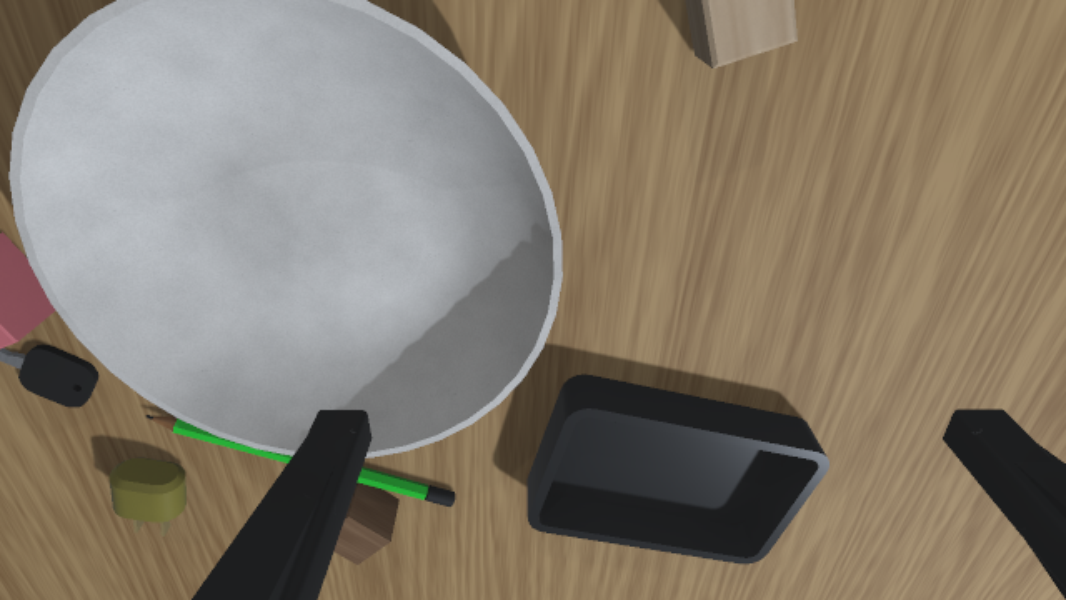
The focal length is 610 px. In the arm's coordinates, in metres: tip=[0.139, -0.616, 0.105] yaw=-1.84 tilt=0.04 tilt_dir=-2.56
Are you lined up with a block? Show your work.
Block: at (738, 29)
Spot straight below the gripper: (581, 152)
Offset right in the picture ≈ 0.042 m
Offset up in the picture ≈ 0.044 m
Picture right, in the arm's axes = (cos(yaw), sin(yaw)) = (cos(-1.84), sin(-1.84)) = (-0.266, -0.964)
Picture up, in the arm's axes = (-sin(yaw), cos(yaw)) = (0.964, -0.266)
Move = offset right · picture right + offset up · picture up = 0.042 · (-0.266, -0.964) + 0.044 · (0.964, -0.266) = (0.031, -0.052) m
Target = tip + move = (0.139, -0.616) + (0.031, -0.052) = (0.170, -0.668) m
Distance to move = √(0.031² + (-0.052)²) = 0.061 m
Lined up (within 0.02 m)? 0.061 ≥ 0.02, so no
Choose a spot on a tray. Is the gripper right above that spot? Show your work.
Tray: at (670, 470)
Spot straight below the gripper: (581, 152)
Offset right in the picture ≈ 0.049 m
Offset up in the picture ≈ -0.163 m
Picture right, in the arm's axes = (cos(yaw), sin(yaw)) = (cos(-1.84), sin(-1.84)) = (-0.266, -0.964)
Picture up, in the arm's axes = (-sin(yaw), cos(yaw)) = (0.964, -0.266)
Move = offset right · picture right + offset up · picture up = 0.049 · (-0.266, -0.964) + (-0.163) · (0.964, -0.266) = (-0.170, -0.004) m
Target = tip + move = (0.139, -0.616) + (-0.170, -0.004) = (-0.031, -0.620) m
Distance to move = √((-0.170)² + (-0.004)²) = 0.170 m
Lined up (within 0.02 m)? 0.170 ≥ 0.02, so no
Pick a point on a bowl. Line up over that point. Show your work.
Bowl: at (287, 217)
Spot straight below the gripper: (581, 152)
Offset right in the picture ≈ -0.111 m
Offset up in the picture ≈ -0.022 m
Picture right, in the arm's axes = (cos(yaw), sin(yaw)) = (cos(-1.84), sin(-1.84)) = (-0.266, -0.964)
Picture up, in the arm's axes = (-sin(yaw), cos(yaw)) = (0.964, -0.266)
Move = offset right · picture right + offset up · picture up = -0.111 · (-0.266, -0.964) + (-0.022) · (0.964, -0.266) = (0.008, 0.113) m
Target = tip + move = (0.139, -0.616) + (0.008, 0.113) = (0.147, -0.503) m
Distance to move = √(0.008² + 0.113²) = 0.113 m
Lined up already (within 0.02 m)? 0.113 ≥ 0.02, so no
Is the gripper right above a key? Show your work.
Key: at (54, 374)
Spot straight below the gripper: (581, 152)
Offset right in the picture ≈ -0.227 m
Offset up in the picture ≈ -0.095 m
Picture right, in the arm's axes = (cos(yaw), sin(yaw)) = (cos(-1.84), sin(-1.84)) = (-0.266, -0.964)
Picture up, in the arm's axes = (-sin(yaw), cos(yaw)) = (0.964, -0.266)
Move = offset right · picture right + offset up · picture up = -0.227 · (-0.266, -0.964) + (-0.095) · (0.964, -0.266) = (-0.031, 0.244) m
Target = tip + move = (0.139, -0.616) + (-0.031, 0.244) = (0.108, -0.372) m
Distance to move = √((-0.031)² + 0.244²) = 0.246 m
Lined up (within 0.02 m)? 0.246 ≥ 0.02, so no
